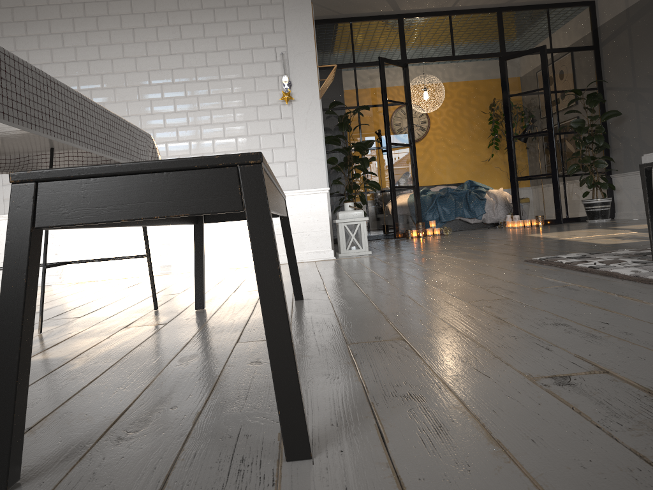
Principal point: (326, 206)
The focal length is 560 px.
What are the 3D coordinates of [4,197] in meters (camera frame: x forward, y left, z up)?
(4.55, 2.60, 0.07)

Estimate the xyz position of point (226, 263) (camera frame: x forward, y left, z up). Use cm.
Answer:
(463, 82, -47)

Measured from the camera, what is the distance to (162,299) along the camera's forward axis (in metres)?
2.90

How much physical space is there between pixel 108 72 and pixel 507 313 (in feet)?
13.0

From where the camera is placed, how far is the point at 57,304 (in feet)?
10.2

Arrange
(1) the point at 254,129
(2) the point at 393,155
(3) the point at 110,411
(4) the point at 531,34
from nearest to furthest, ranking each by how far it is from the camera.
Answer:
(3) the point at 110,411 < (1) the point at 254,129 < (2) the point at 393,155 < (4) the point at 531,34

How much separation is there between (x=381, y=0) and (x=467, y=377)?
261 inches

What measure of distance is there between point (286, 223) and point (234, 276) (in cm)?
160

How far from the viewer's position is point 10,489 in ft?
2.63

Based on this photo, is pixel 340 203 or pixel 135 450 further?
pixel 340 203

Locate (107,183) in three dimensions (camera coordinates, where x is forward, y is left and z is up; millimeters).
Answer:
(874, 339, 36)

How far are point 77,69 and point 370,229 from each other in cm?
416

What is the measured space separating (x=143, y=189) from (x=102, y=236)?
4048 mm

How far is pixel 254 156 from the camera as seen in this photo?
34.7 inches

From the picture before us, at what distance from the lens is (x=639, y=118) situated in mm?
6956

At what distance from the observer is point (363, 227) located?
4.92 metres

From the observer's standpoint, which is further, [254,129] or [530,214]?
[530,214]

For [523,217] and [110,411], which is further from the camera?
[523,217]

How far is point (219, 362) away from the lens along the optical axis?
144 cm

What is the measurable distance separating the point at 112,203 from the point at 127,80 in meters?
4.10

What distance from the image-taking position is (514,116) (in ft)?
24.8

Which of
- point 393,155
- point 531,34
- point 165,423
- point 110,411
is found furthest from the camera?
point 531,34

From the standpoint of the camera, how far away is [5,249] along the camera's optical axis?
847mm
